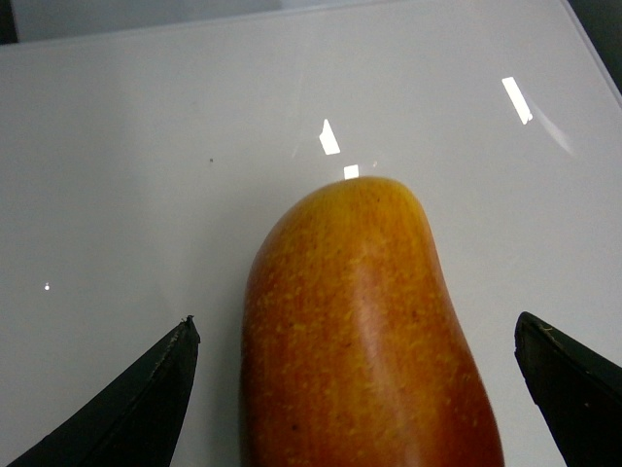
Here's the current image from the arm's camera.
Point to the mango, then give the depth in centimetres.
[363, 341], 7.8 centimetres
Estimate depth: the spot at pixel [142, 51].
Roughly 16.4 centimetres.
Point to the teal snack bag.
Not visible.
